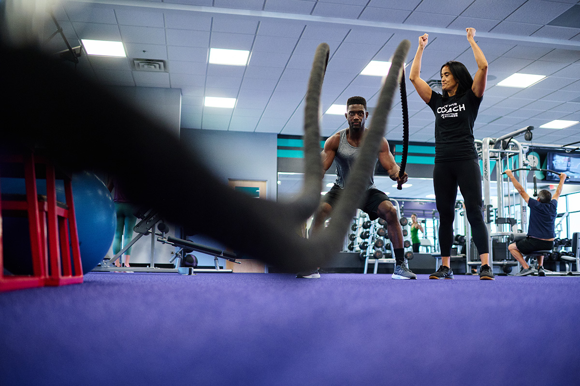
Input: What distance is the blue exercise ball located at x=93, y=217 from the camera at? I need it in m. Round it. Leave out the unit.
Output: 3.5
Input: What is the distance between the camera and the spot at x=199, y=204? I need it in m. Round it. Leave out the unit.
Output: 1.8
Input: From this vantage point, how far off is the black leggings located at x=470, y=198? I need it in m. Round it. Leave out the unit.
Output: 4.7
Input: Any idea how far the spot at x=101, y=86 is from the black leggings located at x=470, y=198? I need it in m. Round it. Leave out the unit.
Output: 3.6
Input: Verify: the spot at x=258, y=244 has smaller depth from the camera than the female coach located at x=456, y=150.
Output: yes
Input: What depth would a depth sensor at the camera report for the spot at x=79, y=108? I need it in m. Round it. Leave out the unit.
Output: 1.8
